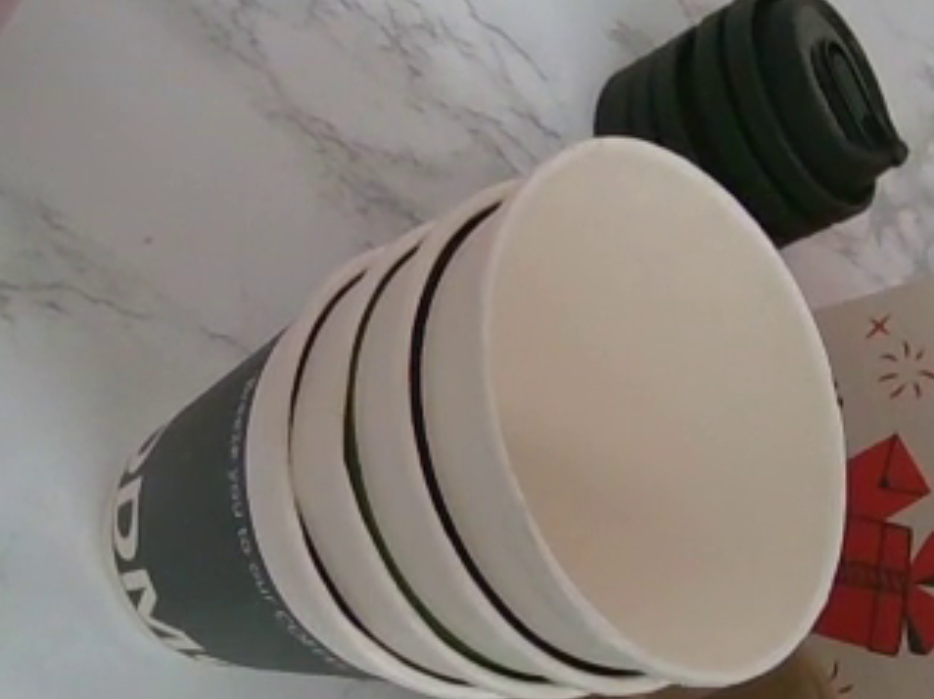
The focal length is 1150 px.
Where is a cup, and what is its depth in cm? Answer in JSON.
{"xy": [603, 353], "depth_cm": 23.0}
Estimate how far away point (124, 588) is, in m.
0.284
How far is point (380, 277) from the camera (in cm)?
18.5
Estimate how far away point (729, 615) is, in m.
0.198
